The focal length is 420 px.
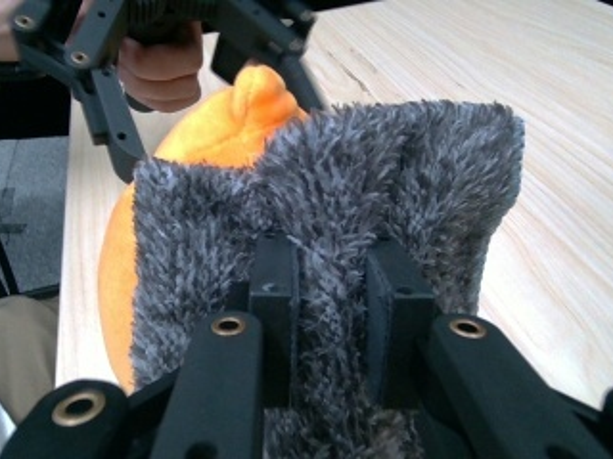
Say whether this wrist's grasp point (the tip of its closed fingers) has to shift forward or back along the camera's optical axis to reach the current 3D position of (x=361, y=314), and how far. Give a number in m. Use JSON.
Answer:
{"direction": "back", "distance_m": 0.024}

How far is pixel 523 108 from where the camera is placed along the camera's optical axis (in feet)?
1.171

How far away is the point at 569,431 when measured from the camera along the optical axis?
0.051 m

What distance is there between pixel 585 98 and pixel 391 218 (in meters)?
0.361

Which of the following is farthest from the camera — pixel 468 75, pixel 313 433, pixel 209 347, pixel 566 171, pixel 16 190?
pixel 16 190

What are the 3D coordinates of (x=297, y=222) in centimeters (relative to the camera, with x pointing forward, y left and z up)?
(9.0, 0.2, 0.1)

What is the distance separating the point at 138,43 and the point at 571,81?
1.221 feet

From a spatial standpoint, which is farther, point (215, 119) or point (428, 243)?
point (215, 119)

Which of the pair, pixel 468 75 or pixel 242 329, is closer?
pixel 242 329

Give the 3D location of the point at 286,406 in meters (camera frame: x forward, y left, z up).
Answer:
(0.077, 0.004, -0.033)

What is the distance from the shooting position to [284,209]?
3.54 inches

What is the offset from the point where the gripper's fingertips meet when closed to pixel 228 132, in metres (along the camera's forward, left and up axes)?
(0.028, 0.028, 0.042)

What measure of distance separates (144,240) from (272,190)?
0.030 meters

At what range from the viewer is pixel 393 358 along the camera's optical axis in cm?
7.7

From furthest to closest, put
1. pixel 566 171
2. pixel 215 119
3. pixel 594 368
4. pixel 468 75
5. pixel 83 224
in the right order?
pixel 468 75, pixel 566 171, pixel 83 224, pixel 594 368, pixel 215 119

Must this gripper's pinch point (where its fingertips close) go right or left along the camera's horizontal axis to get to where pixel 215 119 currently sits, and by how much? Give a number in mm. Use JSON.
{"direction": "left", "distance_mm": 34}

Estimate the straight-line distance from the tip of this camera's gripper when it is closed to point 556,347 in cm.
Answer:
16.1

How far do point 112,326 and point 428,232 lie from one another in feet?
0.371

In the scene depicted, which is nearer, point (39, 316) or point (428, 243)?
point (428, 243)

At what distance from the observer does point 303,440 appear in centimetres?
8.9

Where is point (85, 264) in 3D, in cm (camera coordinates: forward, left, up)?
(25.0, 13.8, -2.2)

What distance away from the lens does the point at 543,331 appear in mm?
215

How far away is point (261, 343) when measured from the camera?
6.5 cm

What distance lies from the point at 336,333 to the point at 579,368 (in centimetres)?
17.3

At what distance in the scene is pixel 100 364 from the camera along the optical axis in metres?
0.205

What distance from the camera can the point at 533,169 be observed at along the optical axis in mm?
302

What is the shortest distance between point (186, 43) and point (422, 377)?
199 mm
